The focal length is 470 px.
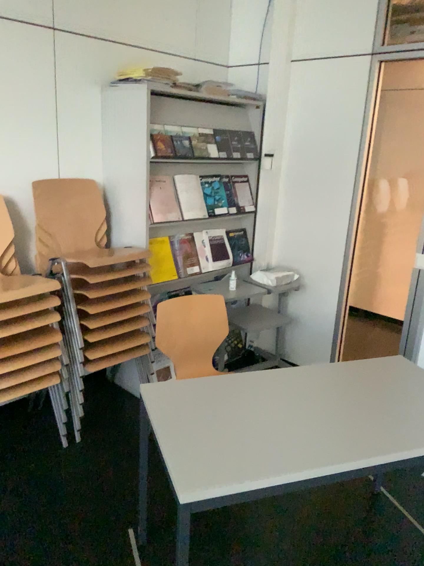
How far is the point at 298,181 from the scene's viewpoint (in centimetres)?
321

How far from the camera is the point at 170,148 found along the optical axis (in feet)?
9.00

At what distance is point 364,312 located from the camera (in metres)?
4.76

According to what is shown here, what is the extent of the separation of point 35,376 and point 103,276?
581mm

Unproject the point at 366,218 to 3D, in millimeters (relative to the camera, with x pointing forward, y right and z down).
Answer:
(4559, 1509, -561)

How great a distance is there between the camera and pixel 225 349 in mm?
2717

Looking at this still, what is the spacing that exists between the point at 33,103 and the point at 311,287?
2069 mm

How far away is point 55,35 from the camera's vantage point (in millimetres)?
2498

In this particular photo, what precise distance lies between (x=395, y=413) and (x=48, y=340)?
156 centimetres

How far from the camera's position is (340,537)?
79.9 inches

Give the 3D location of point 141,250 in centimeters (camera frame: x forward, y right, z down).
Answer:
(277, -41, -16)

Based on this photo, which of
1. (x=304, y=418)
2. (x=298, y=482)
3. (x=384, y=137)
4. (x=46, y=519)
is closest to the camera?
(x=298, y=482)

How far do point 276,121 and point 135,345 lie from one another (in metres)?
1.79

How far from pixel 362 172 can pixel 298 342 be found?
4.11ft

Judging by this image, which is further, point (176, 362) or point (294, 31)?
point (294, 31)

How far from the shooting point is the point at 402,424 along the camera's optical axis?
158cm

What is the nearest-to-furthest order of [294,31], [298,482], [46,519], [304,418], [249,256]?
[298,482] < [304,418] < [46,519] < [294,31] < [249,256]

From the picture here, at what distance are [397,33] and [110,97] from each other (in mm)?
1958

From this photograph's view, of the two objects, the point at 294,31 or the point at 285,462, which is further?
the point at 294,31

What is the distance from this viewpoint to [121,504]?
85.3 inches

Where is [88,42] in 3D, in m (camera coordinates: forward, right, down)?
(2.64, -0.69, -1.32)

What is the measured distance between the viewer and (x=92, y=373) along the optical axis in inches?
122

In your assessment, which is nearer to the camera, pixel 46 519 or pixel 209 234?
pixel 46 519
